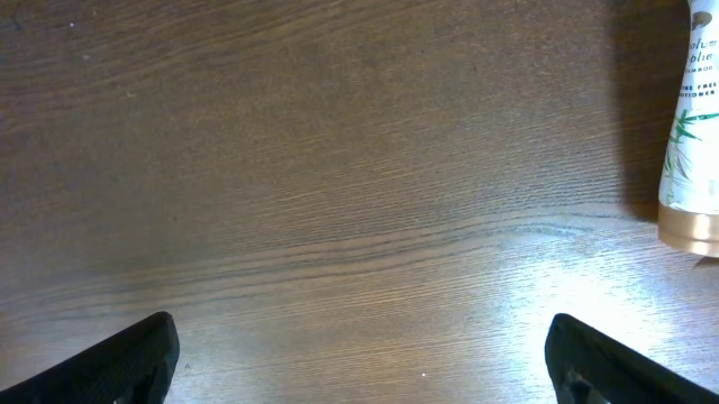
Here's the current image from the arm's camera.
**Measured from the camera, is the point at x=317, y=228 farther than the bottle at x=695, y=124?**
Yes.

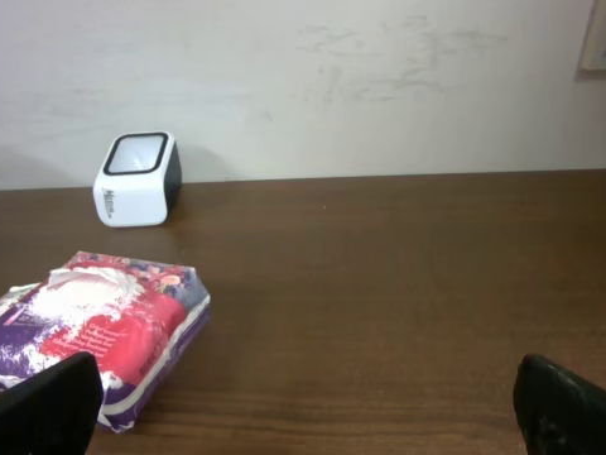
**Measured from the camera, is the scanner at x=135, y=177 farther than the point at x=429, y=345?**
Yes.

